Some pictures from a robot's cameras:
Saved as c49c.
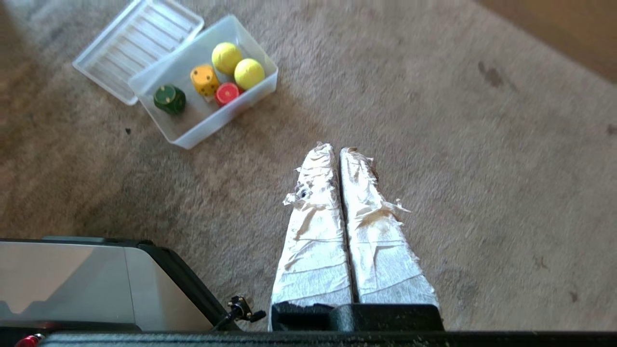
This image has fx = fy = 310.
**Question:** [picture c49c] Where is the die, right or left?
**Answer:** Left.

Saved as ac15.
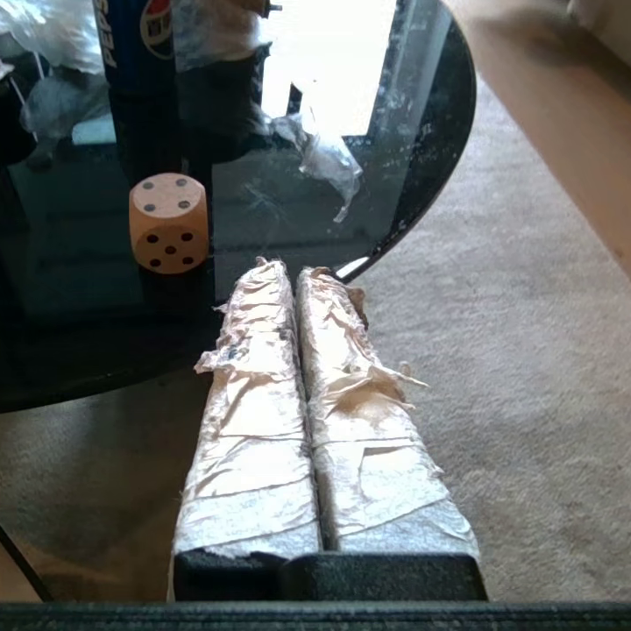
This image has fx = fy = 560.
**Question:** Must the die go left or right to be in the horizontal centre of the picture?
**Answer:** Right.

